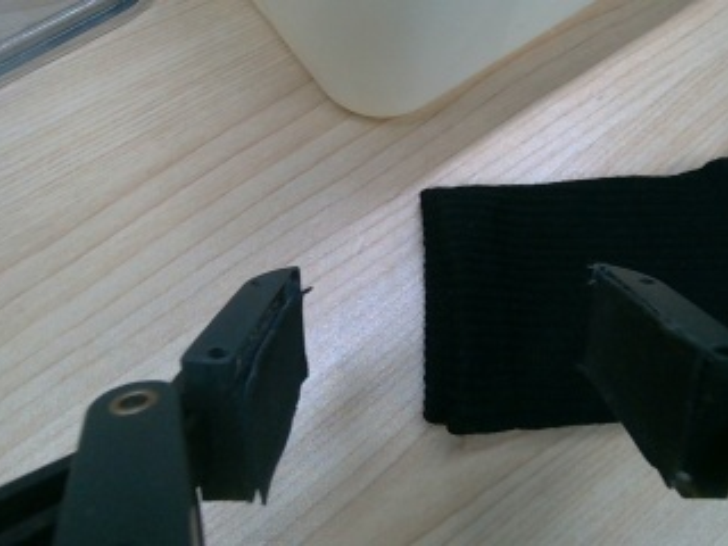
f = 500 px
Measure the straight-line distance from the surface at (149, 196) to the cuff located at (506, 308). In metres, please. Number only.
=> 0.124
What's the distance to the surface at (419, 155) from the camera position? In metres, please. Number only.
=> 0.171
For my depth test, please say which of the surface at (89, 164) and the cuff located at (506, 308) is the farther object.
=> surface at (89, 164)
is the camera less than 0.1 metres away from the surface at (453, 105)
=> no
Given the surface at (149, 196) and the surface at (367, 503), return the one closer to the camera.
=> surface at (367, 503)
How much distance separates the camera from the surface at (262, 269)? In metres, please. Number only.
=> 0.162
